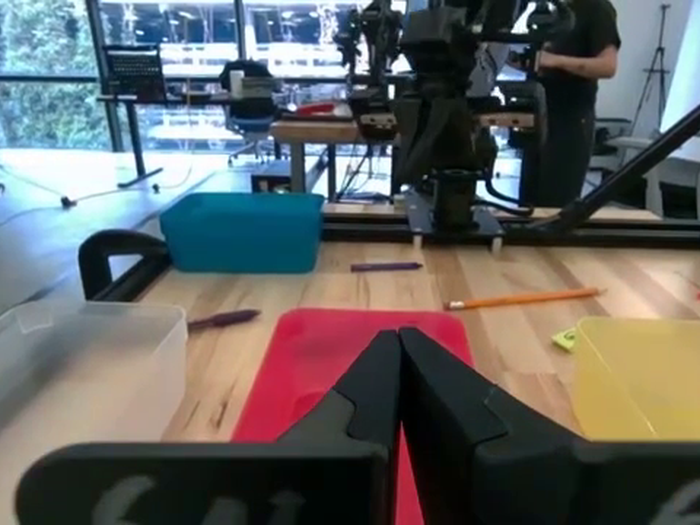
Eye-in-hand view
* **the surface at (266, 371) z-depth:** 0.3 m
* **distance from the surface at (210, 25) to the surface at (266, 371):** 4.0 m
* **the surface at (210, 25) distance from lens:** 3.7 m
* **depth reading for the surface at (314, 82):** 3.6 m
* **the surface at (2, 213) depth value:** 3.4 m
